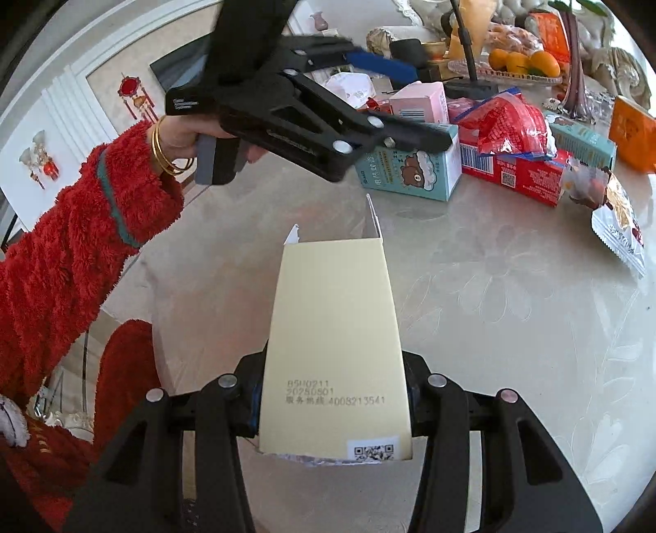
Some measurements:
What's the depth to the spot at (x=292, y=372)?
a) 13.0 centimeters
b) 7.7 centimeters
b)
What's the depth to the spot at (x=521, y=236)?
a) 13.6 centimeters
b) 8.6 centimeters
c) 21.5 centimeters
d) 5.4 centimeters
a)
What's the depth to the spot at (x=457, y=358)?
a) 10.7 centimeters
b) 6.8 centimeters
a)
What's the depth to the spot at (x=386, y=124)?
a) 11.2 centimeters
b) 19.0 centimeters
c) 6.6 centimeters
a)
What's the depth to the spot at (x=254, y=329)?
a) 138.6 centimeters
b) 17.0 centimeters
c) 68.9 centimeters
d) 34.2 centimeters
b)
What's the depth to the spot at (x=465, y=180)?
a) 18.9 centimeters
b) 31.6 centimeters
a)
